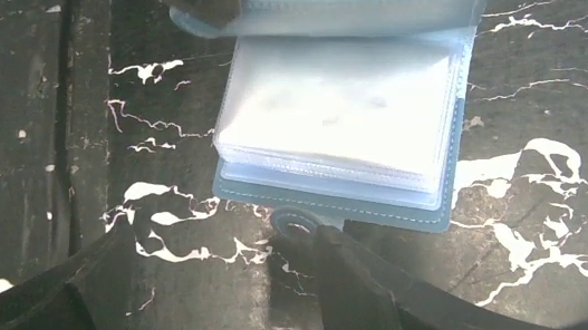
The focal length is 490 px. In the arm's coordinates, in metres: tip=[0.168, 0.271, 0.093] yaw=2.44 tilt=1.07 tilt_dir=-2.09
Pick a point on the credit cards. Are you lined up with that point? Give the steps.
Credit cards: at (336, 113)
Spot straight below the gripper: (277, 240)
Offset right in the image ≈ 0.032 m
Offset up in the image ≈ 0.049 m
Image right, in the arm's axes = (cos(yaw), sin(yaw)) = (cos(2.44), sin(2.44)) = (-0.764, 0.645)
Image up, in the arm's axes = (-sin(yaw), cos(yaw)) = (-0.645, -0.764)
Move = offset right × image right + offset up × image up = 0.032 × (-0.764, 0.645) + 0.049 × (-0.645, -0.764) = (-0.056, -0.017) m
Target = tip + move = (0.168, 0.271) + (-0.056, -0.017) = (0.112, 0.254) m
Length of the move = √((-0.056)² + (-0.017)²) = 0.059 m
Lined up (within 0.02 m)? 0.059 ≥ 0.02, so no
